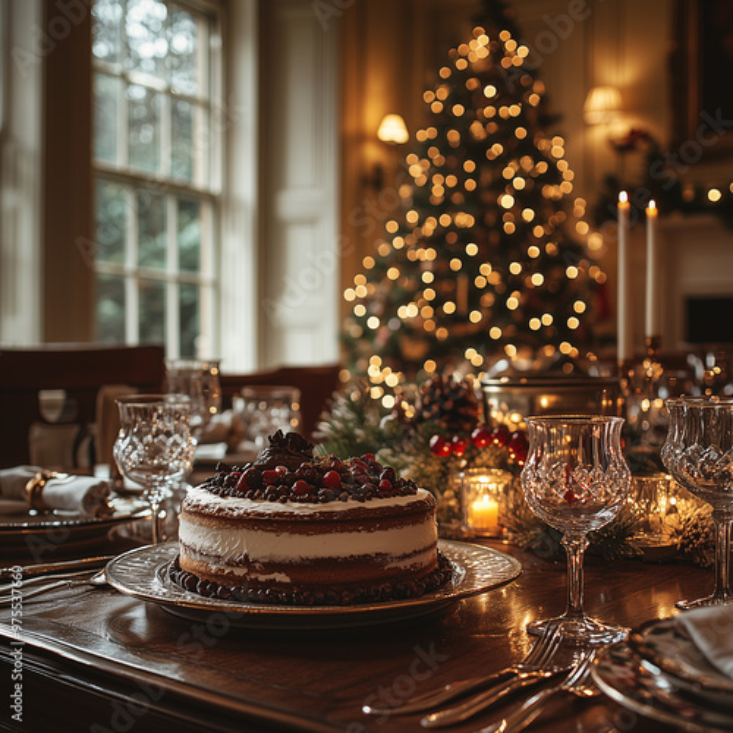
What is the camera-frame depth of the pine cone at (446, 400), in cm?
150.9
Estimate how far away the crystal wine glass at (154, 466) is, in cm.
117.3
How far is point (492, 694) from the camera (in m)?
0.674
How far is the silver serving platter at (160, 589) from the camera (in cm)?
83.4
